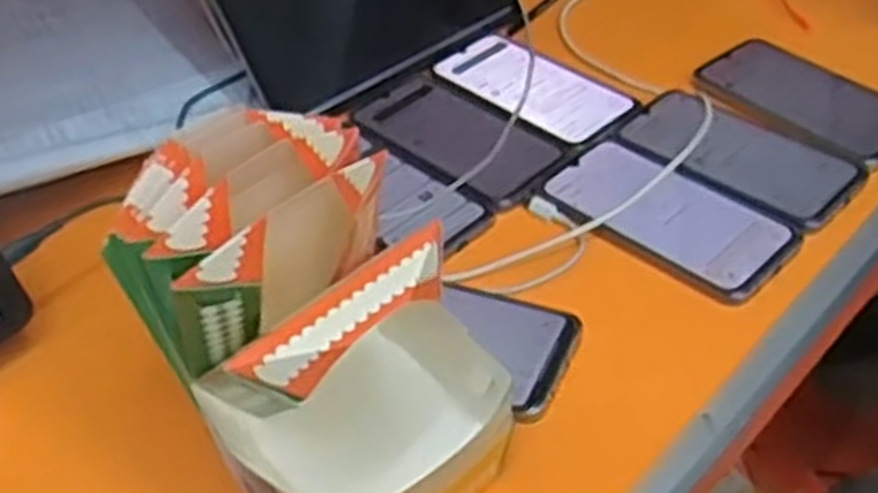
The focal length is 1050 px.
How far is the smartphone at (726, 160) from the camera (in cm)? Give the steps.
Edges: (646, 107), (843, 204)
True span parallel to the image plane ≈ 15.7 cm
Apparent span = √((843 − 646)² + (204 − 107)²) = 220 px
Depth = focal length × true span ÷ apparent span = 1050 × 15.7 ÷ 220 = 74.9 cm
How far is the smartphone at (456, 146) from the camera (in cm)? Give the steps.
Edges: (375, 99), (532, 184)
True span parallel to the image plane ≈ 13.5 cm
Apparent span = √((532 − 375)² + (184 − 99)²) = 179 px
Depth = focal length × true span ÷ apparent span = 1050 × 13.5 ÷ 179 = 79.2 cm
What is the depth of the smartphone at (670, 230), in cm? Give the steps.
Edges: (563, 168), (773, 272)
True span parallel to the image plane ≈ 15.9 cm
Apparent span = √((773 − 563)² + (272 − 168)²) = 234 px
Depth = focal length × true span ÷ apparent span = 1050 × 15.9 ÷ 234 = 71.3 cm
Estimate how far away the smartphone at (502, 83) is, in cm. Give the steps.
Edges: (434, 66), (635, 104)
True span parallel to the image plane ≈ 16.4 cm
Apparent span = √((635 − 434)² + (104 − 66)²) = 205 px
Depth = focal length × true span ÷ apparent span = 1050 × 16.4 ÷ 205 = 84.0 cm
